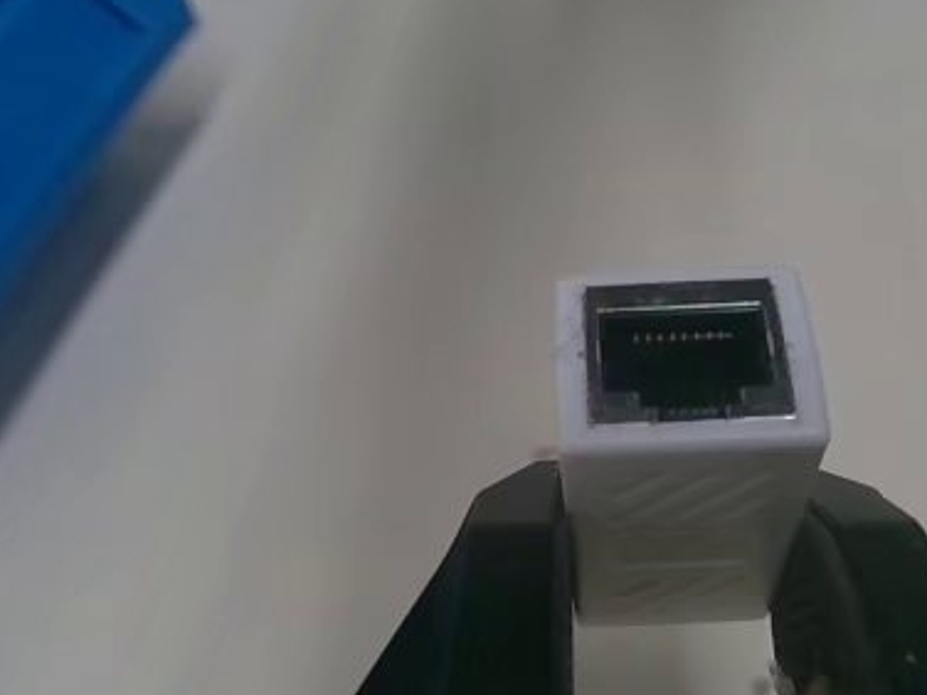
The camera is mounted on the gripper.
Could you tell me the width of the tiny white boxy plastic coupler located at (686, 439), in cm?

Around 2.1 cm.

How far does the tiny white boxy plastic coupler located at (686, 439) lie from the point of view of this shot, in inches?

Around 2.9 in.

